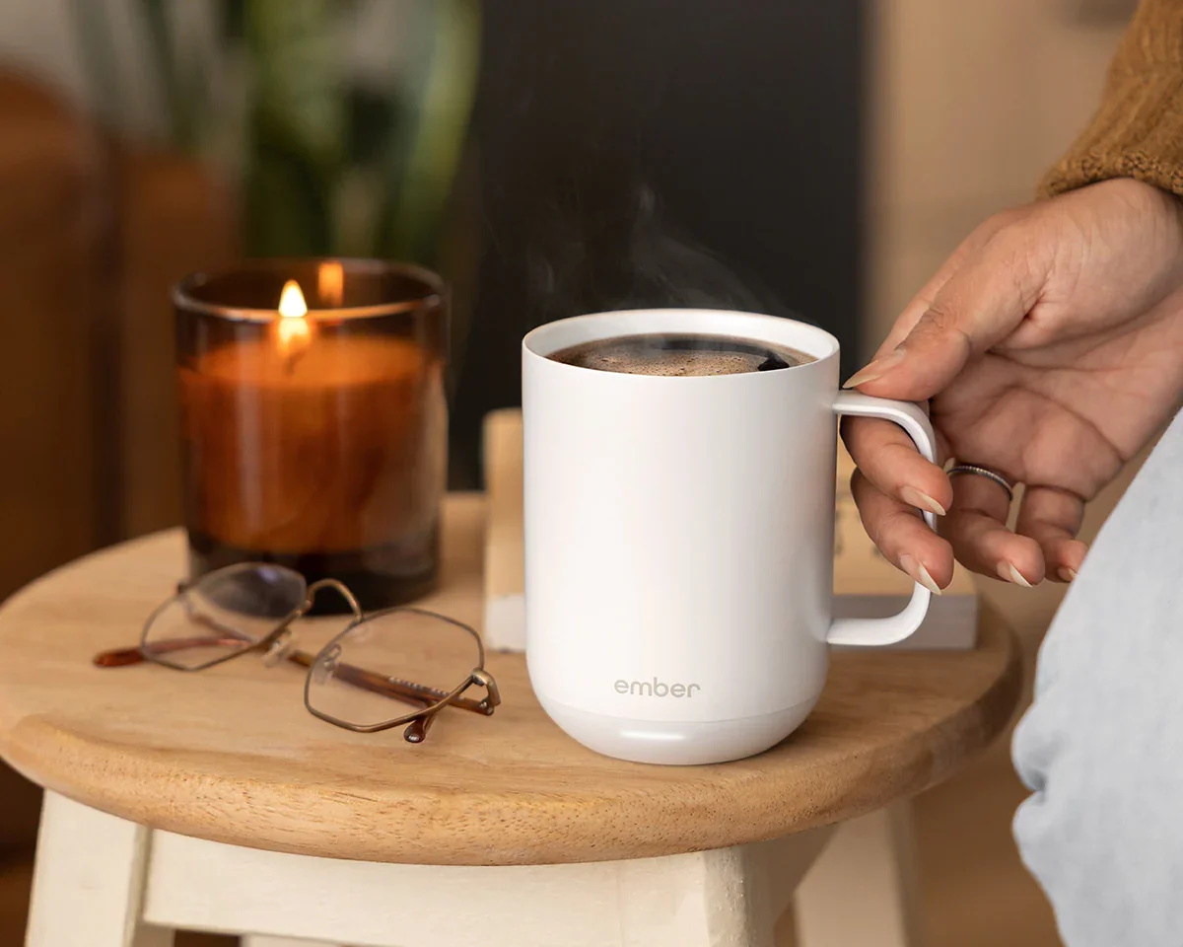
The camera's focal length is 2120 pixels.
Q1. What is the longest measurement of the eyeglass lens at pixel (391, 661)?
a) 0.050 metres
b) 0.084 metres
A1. a)

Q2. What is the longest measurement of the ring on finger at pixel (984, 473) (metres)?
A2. 0.019 metres

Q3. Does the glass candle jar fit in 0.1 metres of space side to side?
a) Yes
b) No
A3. a)

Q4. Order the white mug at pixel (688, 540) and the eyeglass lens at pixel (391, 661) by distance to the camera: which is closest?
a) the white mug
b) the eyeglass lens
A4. a)

